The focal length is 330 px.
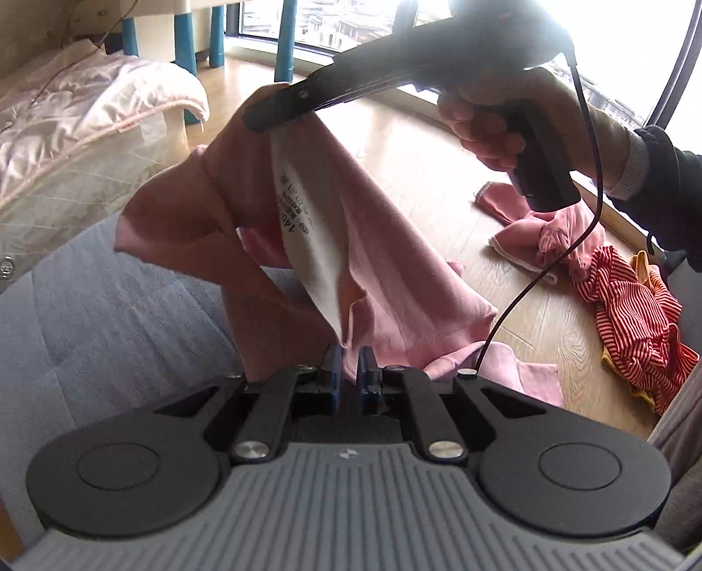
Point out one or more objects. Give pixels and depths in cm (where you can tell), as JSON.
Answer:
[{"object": "trailing cable", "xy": [542, 275]}, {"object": "grey cushion", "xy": [109, 316], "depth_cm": 31.5}, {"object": "pink garment", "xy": [373, 272]}, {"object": "printed label", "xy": [291, 206]}]

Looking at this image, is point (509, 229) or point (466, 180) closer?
point (509, 229)

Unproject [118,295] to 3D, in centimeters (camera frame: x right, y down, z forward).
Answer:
(-29.4, 2.2, 33.5)

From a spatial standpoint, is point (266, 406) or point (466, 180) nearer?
point (266, 406)

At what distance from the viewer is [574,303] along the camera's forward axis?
60.6 cm

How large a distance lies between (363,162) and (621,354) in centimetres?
75.1

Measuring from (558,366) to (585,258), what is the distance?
0.280m

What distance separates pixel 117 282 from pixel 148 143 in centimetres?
28.8

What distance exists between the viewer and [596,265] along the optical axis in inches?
23.76

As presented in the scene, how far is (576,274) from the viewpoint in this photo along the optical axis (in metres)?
0.605

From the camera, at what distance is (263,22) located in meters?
1.220

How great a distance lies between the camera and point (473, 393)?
80 millimetres

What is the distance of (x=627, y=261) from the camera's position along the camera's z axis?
0.753 meters

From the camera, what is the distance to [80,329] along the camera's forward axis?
0.299 m

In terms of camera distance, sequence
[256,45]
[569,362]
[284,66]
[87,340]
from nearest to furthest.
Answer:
[87,340]
[569,362]
[284,66]
[256,45]

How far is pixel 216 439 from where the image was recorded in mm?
67

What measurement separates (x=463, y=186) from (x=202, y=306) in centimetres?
69.4

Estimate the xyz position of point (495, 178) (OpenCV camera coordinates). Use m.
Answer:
(0.413, -0.288, 0.850)
